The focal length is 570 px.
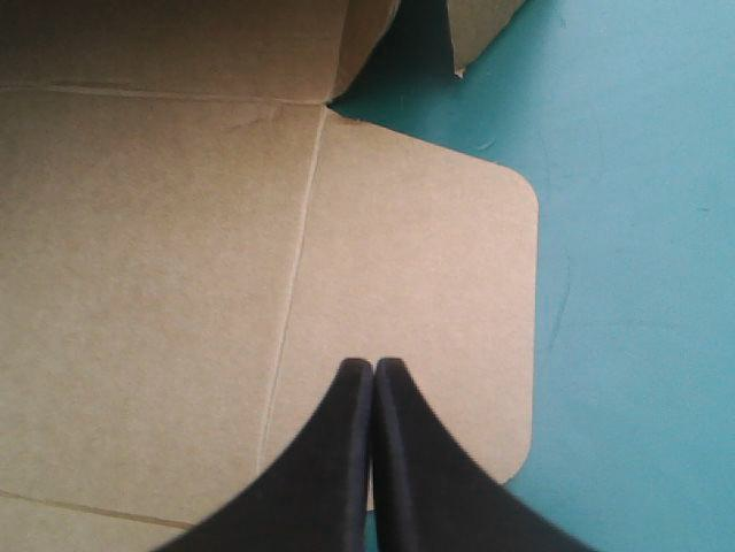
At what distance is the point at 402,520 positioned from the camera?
0.07m

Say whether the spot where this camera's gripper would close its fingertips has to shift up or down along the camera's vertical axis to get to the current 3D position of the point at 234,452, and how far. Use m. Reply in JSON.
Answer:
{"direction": "down", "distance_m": 0.043}

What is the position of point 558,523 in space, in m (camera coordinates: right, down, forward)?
(0.062, 0.089, 0.186)

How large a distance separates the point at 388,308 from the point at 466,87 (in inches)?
4.17

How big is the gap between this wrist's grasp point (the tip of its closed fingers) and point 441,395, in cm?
9.1

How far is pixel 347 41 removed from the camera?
0.27 meters

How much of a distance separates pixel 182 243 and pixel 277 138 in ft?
0.20

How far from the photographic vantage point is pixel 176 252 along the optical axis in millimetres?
238

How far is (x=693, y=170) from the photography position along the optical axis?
22.4 centimetres

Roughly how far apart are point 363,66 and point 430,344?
131mm

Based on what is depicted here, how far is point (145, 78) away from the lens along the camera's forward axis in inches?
10.76

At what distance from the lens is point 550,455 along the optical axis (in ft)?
0.63

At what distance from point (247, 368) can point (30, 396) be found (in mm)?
88

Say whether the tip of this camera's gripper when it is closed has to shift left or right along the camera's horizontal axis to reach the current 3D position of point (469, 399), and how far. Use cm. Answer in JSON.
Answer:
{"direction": "right", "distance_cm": 3.6}

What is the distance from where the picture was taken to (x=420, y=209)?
0.23 metres

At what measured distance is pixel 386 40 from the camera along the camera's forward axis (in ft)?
0.88

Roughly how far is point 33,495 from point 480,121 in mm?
229

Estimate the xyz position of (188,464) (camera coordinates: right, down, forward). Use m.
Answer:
(-0.065, 0.079, 0.211)

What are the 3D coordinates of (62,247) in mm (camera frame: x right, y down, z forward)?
(-131, -1, 248)

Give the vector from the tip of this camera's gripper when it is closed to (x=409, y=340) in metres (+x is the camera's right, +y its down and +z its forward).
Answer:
(0.015, 0.003, 0.093)

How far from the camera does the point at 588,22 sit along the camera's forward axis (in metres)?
0.26

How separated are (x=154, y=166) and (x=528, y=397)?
0.18 meters
